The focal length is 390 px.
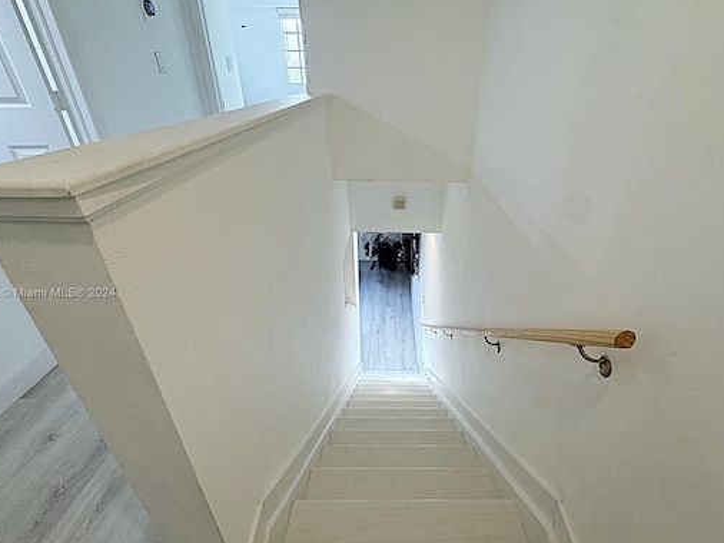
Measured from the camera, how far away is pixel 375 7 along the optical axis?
2.14 meters

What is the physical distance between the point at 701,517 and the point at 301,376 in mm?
1387

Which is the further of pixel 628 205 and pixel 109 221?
pixel 628 205

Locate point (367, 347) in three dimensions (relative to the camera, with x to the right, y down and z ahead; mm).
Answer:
(98, 1132, 5729)

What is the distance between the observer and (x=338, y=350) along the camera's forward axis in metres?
3.00

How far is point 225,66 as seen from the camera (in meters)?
3.61

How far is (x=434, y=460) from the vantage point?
1.82 meters

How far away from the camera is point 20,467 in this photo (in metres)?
1.55

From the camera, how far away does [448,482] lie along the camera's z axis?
1549 mm

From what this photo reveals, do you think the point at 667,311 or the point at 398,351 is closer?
the point at 667,311

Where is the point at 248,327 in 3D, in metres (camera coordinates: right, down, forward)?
(-0.30, 0.15, 1.06)

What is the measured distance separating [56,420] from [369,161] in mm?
2071

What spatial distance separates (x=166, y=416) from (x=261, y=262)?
21.9 inches

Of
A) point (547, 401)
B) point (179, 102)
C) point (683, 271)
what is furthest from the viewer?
point (179, 102)

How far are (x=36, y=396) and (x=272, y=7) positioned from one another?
585 centimetres

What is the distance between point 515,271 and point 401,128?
128cm

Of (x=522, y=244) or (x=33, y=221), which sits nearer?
(x=33, y=221)

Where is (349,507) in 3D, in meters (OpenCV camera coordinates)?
(-0.04, 0.82, 1.33)

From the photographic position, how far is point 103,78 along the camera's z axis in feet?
7.48

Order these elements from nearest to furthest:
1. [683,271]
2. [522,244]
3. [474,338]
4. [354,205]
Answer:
[683,271] < [522,244] < [474,338] < [354,205]

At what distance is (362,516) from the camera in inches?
51.1

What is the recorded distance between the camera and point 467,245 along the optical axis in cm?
266

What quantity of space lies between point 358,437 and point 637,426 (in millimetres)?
1693
